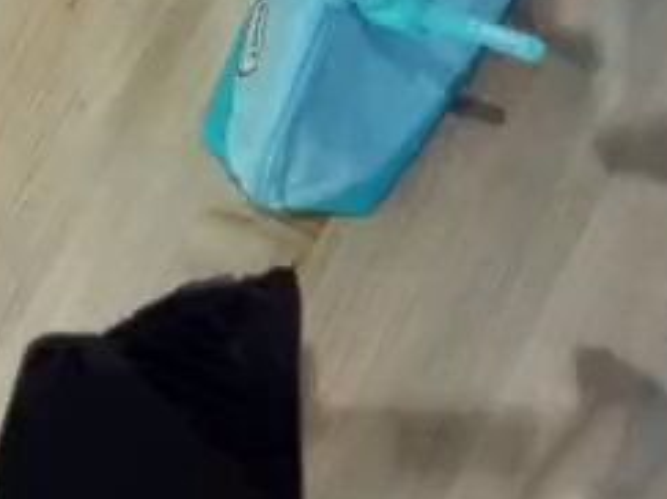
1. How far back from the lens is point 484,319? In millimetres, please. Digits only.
394
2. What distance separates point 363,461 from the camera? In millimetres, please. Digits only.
384
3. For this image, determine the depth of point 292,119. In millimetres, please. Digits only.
338
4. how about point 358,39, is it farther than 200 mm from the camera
Yes.
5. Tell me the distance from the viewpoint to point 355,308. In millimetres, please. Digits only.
397
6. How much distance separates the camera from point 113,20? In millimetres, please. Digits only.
427
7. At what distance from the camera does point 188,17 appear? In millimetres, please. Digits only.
426
